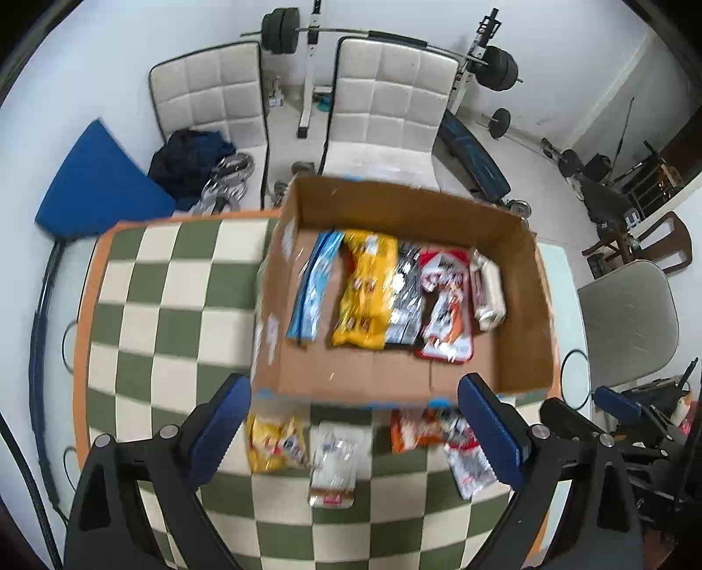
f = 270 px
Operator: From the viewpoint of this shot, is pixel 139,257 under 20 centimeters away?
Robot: No
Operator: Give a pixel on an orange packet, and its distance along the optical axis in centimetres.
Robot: 410,430, 30 centimeters
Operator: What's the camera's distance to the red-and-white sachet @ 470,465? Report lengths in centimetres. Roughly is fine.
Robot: Approximately 32 centimeters
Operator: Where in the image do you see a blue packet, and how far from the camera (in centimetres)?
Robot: 314,285, 35 centimeters
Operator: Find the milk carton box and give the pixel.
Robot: Not in frame
